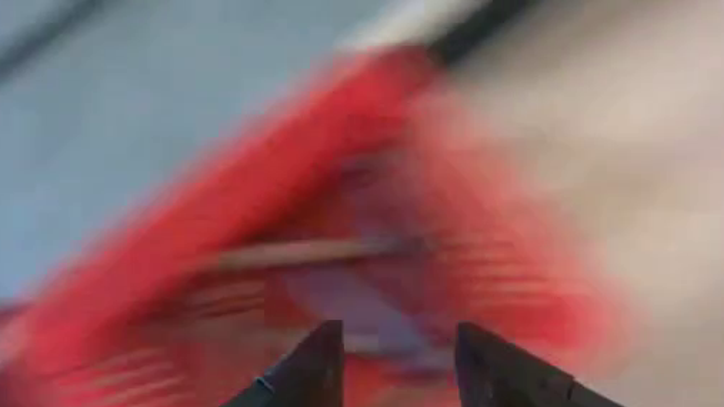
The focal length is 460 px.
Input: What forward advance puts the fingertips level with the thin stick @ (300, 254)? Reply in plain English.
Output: The remaining forward travel before the fingers are even with the thin stick @ (300, 254) is 8.4 cm.
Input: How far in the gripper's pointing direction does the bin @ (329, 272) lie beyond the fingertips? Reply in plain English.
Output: Looking down the gripper's axis, the fingertips are behind the bin @ (329, 272) by 8.1 cm.
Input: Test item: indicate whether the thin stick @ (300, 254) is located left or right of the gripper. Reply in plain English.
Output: To reach the thin stick @ (300, 254), the hand has to go left.
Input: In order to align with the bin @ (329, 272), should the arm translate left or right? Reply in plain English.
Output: Relative to my fingers, the bin @ (329, 272) is on my left.
